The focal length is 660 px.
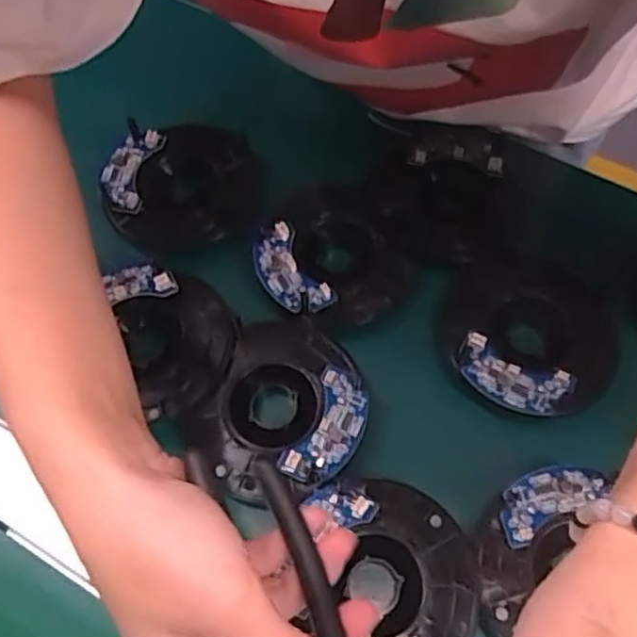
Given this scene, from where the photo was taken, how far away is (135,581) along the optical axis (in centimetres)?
19.5

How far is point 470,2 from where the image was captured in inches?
10.92

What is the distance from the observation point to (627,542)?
182 millimetres

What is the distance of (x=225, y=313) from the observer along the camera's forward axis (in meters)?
0.406

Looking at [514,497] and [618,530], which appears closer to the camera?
[618,530]

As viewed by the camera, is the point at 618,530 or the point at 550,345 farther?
the point at 550,345

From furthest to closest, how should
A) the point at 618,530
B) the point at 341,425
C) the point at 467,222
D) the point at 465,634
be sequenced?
the point at 467,222
the point at 341,425
the point at 465,634
the point at 618,530

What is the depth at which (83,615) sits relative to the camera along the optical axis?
0.346 meters

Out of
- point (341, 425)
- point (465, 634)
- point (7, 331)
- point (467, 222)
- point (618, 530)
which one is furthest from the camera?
point (467, 222)

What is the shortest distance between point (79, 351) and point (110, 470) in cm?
4.9

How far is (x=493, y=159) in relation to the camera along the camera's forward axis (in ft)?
1.453

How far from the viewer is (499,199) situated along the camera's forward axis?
1.440 feet

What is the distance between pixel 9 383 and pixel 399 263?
0.854ft

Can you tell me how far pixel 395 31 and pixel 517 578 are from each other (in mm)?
275

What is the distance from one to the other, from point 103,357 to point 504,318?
24.1 cm

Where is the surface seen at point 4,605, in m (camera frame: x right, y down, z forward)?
(-0.159, 0.145, 0.346)

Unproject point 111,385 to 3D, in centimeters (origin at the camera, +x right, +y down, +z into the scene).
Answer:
(-7.3, 2.4, 23.7)

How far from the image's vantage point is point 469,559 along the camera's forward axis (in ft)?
1.107

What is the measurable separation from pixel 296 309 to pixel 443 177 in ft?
0.460

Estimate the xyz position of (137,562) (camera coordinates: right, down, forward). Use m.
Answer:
(-0.052, 0.070, 0.194)

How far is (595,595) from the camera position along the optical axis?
0.174 metres

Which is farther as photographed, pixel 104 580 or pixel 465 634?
pixel 465 634

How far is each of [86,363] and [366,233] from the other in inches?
9.30
